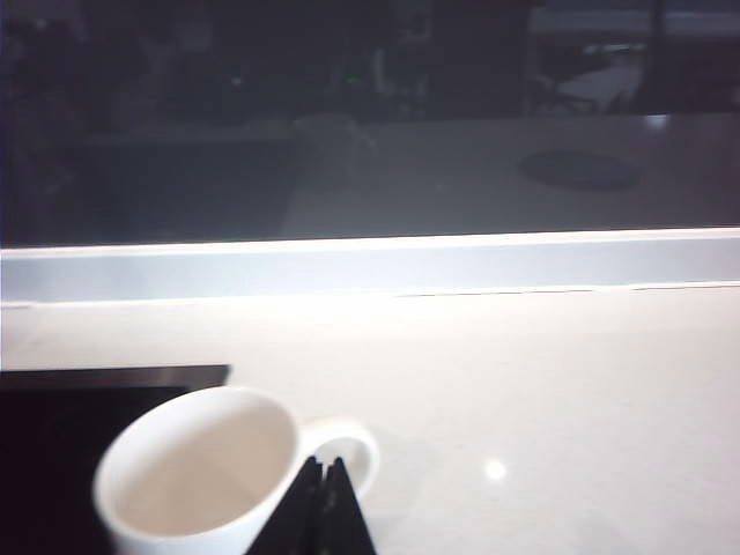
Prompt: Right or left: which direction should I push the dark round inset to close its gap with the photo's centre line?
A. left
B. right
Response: A

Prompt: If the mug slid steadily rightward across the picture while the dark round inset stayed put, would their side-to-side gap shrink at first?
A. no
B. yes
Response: B

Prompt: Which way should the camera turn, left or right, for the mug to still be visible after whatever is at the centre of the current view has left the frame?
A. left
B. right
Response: A

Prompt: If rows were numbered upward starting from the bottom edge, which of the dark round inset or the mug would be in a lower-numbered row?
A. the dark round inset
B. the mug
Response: B

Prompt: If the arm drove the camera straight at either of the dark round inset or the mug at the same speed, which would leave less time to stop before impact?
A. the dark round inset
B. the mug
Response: B

